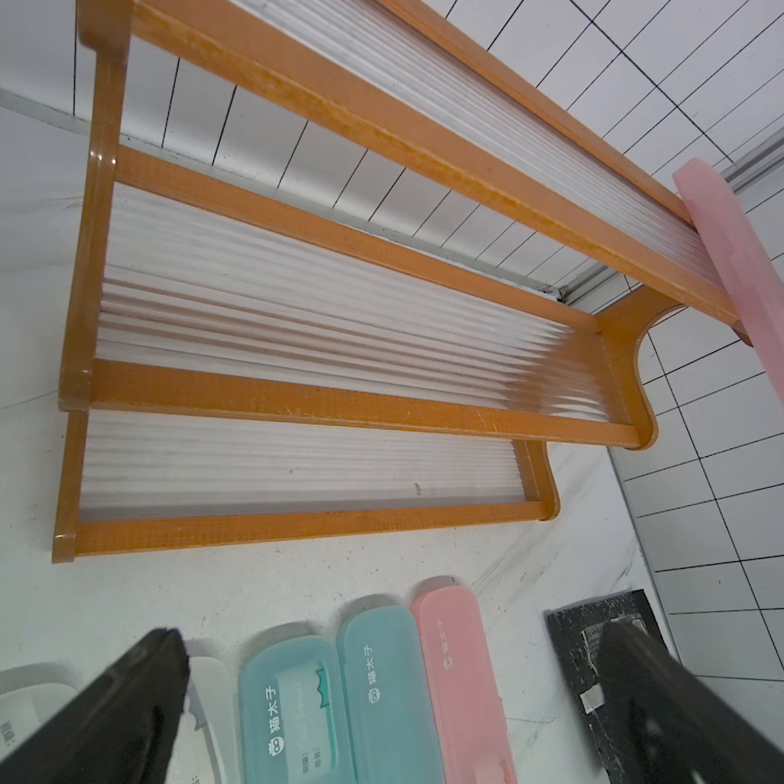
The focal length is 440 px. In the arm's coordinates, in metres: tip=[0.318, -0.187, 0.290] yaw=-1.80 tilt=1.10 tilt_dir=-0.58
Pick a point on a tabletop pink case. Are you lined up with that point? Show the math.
Tabletop pink case: pixel (469, 714)
Where the gripper would land if lowered vertically: (141, 655)
Gap right in the image ~ 0.288 m
Gap up in the image ~ -0.042 m
Image right, in the arm's axes = (cos(yaw), sin(yaw)) = (cos(-1.80), sin(-1.80)) = (-0.227, -0.974)
Image up, in the arm's axes = (-sin(yaw), cos(yaw)) = (0.974, -0.227)
Move = gap right * image right + gap up * image up = 0.288 * (-0.227, -0.974) + (-0.042) * (0.974, -0.227) = (-0.106, -0.271) m
Goal = tip + move = (0.318, -0.187) + (-0.106, -0.271) = (0.212, -0.458) m
Distance to move = sqrt((-0.106)**2 + (-0.271)**2) = 0.291 m
Lined up (within 0.02 m)? 0.291 >= 0.02, so no
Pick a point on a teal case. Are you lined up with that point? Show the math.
Teal case: pixel (377, 638)
Where the gripper would land if lowered vertically: (141, 655)
Gap right in the image ~ 0.179 m
Gap up in the image ~ 0.014 m
Image right, in the arm's axes = (cos(yaw), sin(yaw)) = (cos(-1.80), sin(-1.80)) = (-0.227, -0.974)
Image up, in the arm's axes = (-sin(yaw), cos(yaw)) = (0.974, -0.227)
Move = gap right * image right + gap up * image up = 0.179 * (-0.227, -0.974) + 0.014 * (0.974, -0.227) = (-0.027, -0.178) m
Goal = tip + move = (0.318, -0.187) + (-0.027, -0.178) = (0.291, -0.365) m
Distance to move = sqrt((-0.027)**2 + (-0.178)**2) = 0.180 m
Lined up (within 0.02 m)? 0.180 >= 0.02, so no
